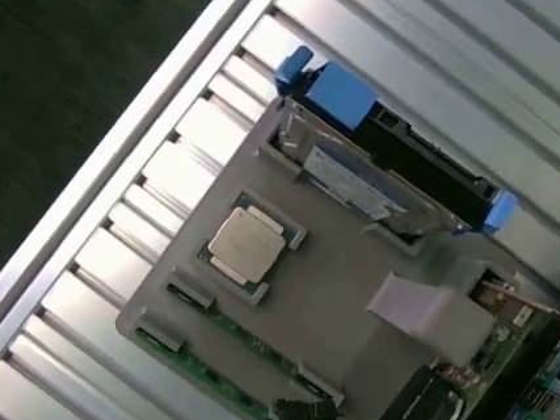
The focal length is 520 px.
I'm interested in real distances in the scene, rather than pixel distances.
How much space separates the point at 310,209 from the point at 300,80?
15.5 centimetres

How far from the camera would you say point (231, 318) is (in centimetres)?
36.6

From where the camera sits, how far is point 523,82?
39.3 cm

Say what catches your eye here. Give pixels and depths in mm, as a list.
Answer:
- square silver processor chip (247, 243): 356 mm
- ram (244, 355): 364 mm

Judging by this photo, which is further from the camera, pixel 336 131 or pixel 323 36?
pixel 323 36

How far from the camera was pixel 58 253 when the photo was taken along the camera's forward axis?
375 mm

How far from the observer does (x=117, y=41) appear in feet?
4.12

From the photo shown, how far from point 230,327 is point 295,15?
234mm

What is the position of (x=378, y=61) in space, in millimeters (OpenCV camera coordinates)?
(74, -112, 390)

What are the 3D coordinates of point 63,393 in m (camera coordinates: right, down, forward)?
(-0.157, 0.133, 0.370)

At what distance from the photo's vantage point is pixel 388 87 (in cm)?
38.9

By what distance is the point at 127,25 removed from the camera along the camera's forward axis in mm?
1260

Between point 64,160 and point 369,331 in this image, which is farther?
point 64,160

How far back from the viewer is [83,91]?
4.076ft

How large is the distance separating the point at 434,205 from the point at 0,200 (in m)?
1.23

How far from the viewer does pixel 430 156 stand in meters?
0.23

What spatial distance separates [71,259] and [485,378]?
28.9 cm
